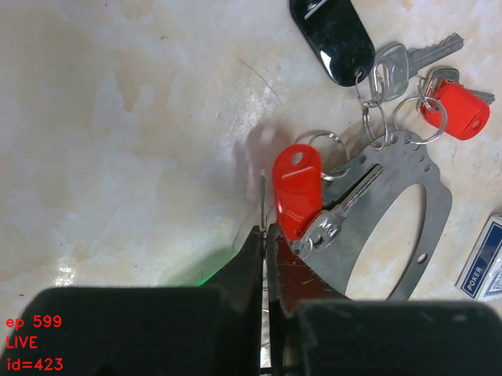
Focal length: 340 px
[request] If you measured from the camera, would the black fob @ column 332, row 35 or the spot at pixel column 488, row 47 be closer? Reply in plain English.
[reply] Comparing the black fob @ column 332, row 35 with the spot at pixel column 488, row 47, the nearer to the camera is the black fob @ column 332, row 35.
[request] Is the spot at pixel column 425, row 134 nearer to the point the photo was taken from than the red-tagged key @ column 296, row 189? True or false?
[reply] False.
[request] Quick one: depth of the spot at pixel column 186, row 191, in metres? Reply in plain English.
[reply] The distance from the camera to the spot at pixel column 186, row 191 is 0.144 metres.
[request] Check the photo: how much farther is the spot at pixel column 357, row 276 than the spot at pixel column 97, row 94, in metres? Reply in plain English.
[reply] The camera's distance to the spot at pixel column 357, row 276 is greater than its distance to the spot at pixel column 97, row 94 by 0.089 metres.
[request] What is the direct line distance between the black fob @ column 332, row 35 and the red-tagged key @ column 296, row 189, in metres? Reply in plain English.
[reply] A straight line from the black fob @ column 332, row 35 to the red-tagged key @ column 296, row 189 would be 0.062 metres long.
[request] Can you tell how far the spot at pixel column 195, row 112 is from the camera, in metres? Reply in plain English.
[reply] In camera coordinates, the spot at pixel column 195, row 112 has a depth of 0.131 metres.
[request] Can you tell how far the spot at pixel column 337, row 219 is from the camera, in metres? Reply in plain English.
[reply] The image puts the spot at pixel column 337, row 219 at a depth of 0.161 metres.
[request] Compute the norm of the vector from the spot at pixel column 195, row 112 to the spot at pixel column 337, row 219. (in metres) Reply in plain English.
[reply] As the crow flies, the spot at pixel column 195, row 112 to the spot at pixel column 337, row 219 is 0.082 metres.
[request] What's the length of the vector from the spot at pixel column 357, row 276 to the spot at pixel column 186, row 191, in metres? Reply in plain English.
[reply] Measured in 3D, the distance from the spot at pixel column 357, row 276 to the spot at pixel column 186, row 191 is 0.124 metres.
